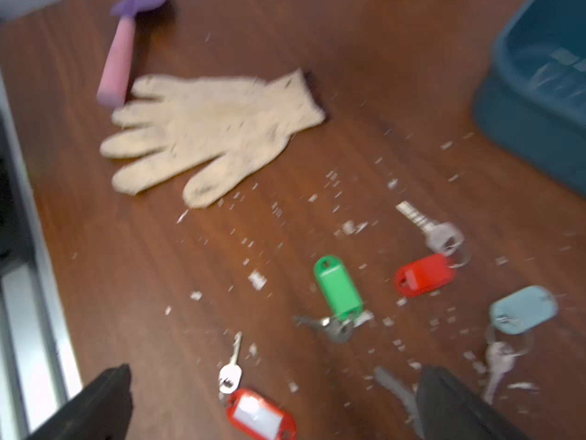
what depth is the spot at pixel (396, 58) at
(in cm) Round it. 37 cm.
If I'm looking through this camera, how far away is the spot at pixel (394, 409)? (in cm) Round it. 22 cm.
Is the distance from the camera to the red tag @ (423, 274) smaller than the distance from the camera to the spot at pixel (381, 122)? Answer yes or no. Yes.
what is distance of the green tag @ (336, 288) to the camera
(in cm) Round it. 25 cm.
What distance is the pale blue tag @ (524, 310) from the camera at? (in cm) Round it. 25 cm.
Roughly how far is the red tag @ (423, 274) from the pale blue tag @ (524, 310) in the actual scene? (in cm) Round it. 7 cm.
